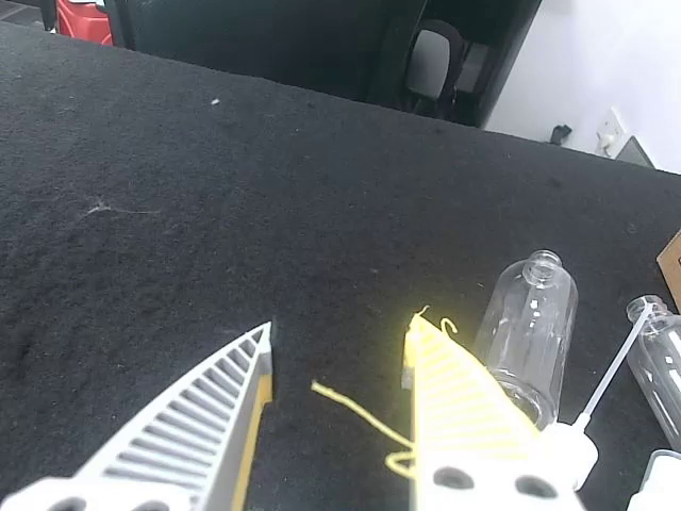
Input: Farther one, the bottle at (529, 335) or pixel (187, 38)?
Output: Pixel (187, 38).
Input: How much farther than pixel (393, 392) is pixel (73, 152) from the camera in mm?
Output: 86 mm.
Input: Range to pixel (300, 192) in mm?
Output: 325 mm.
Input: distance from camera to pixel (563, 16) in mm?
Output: 1428 mm.
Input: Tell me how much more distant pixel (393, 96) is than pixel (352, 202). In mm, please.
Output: 389 mm.
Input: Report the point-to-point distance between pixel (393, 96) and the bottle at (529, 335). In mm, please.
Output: 561 mm.
